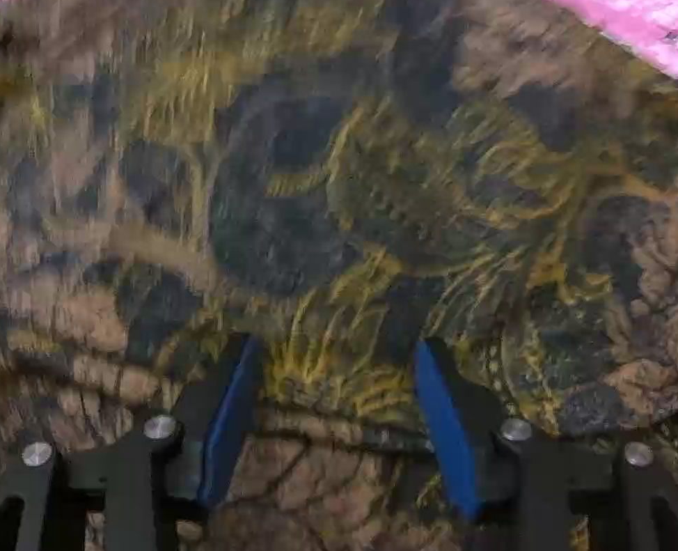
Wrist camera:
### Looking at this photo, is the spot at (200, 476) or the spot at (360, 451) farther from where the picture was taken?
I think the spot at (360, 451).

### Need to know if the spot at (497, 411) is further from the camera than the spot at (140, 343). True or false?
false

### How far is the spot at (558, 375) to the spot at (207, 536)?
Roughly 11.0 centimetres in a straight line.

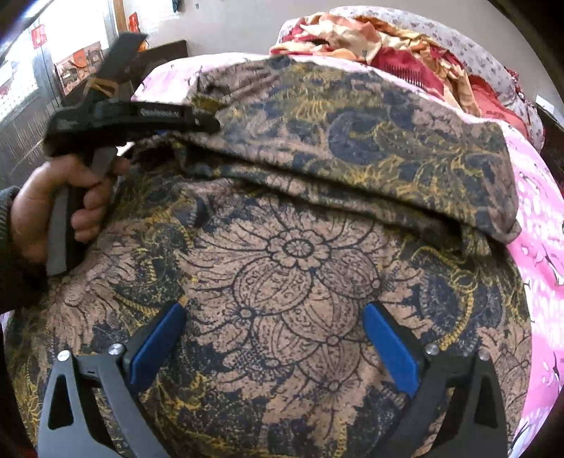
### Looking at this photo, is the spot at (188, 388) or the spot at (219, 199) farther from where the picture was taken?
I think the spot at (219, 199).

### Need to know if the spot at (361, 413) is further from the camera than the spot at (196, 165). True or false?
false

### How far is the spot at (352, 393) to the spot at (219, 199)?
Roughly 14.1 centimetres in a straight line.

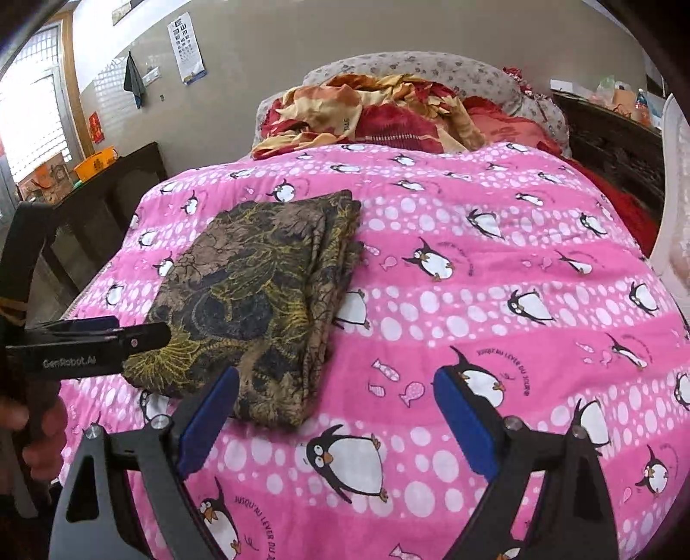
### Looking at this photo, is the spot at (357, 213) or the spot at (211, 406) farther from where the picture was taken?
I think the spot at (357, 213).

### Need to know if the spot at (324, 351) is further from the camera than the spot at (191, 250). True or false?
false

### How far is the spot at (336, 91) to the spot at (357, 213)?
Roughly 61.5 centimetres in a straight line.

